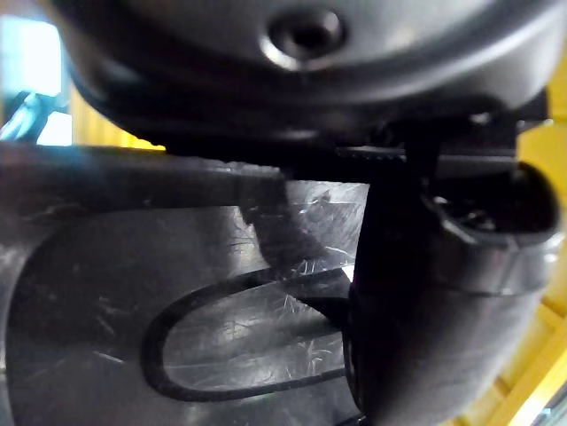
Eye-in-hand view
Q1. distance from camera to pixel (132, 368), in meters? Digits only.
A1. 0.073

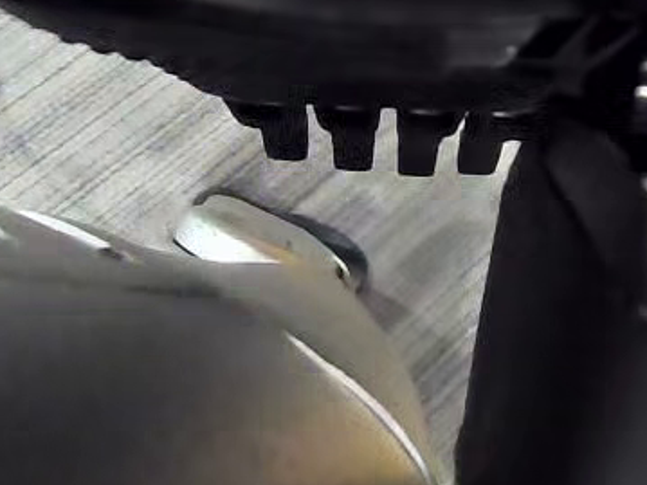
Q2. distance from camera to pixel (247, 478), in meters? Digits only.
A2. 0.080

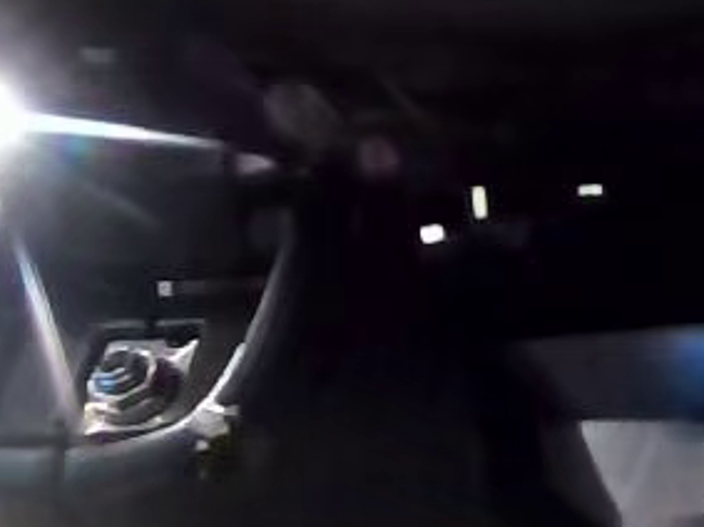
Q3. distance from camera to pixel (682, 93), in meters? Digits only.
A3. 0.057

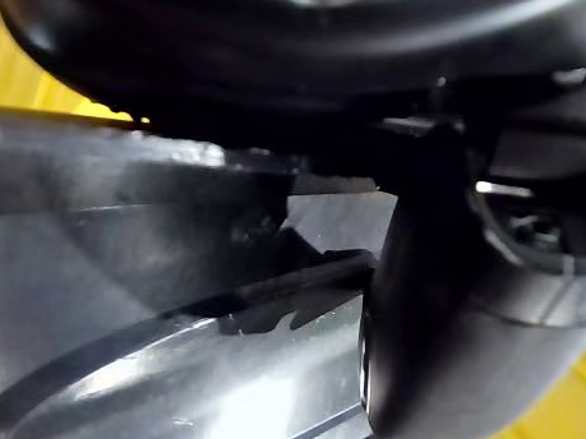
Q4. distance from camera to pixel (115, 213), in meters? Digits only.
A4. 0.067

